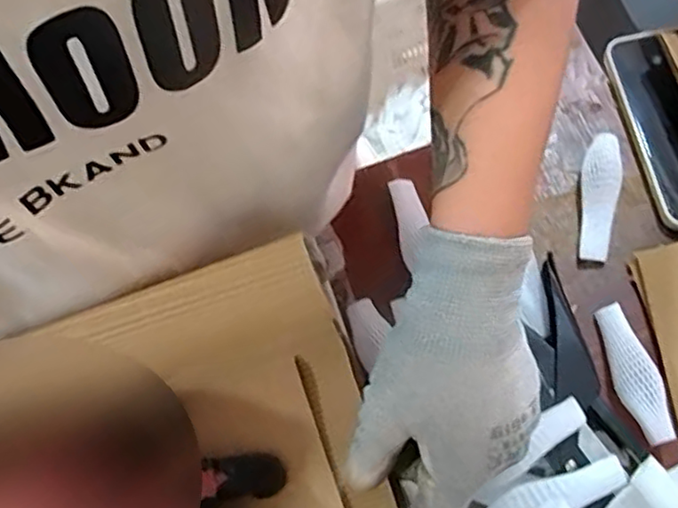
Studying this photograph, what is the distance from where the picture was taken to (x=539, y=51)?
29.2 centimetres

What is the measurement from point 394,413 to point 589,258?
20.1 cm

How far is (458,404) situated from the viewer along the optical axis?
27.7 cm

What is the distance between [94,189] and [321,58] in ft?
0.30

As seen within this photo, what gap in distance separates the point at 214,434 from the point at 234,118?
0.614ft

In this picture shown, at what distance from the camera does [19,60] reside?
17.6 centimetres

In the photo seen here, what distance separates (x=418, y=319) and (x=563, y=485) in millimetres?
148

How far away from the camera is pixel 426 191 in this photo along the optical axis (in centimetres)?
45.3

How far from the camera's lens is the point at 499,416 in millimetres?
283

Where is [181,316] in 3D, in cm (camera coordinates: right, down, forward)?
(-7.5, 3.1, 33.3)

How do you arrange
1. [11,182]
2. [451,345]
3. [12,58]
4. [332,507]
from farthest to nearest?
[332,507]
[451,345]
[11,182]
[12,58]

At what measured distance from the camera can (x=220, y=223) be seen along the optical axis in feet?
0.95

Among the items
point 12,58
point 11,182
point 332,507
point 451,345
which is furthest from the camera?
point 332,507

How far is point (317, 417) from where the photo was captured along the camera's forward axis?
0.36 metres

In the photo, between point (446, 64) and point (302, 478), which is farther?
point (302, 478)

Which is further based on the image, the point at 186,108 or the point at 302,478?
the point at 302,478

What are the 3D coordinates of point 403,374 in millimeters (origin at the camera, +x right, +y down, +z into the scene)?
(29, 53, 286)

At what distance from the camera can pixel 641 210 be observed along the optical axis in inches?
16.83

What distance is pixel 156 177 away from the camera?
0.24 meters

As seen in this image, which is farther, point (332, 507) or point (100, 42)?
point (332, 507)

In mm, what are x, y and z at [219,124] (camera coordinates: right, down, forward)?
(-40, -44, 234)

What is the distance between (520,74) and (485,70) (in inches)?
0.64

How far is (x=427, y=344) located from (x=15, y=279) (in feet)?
0.52
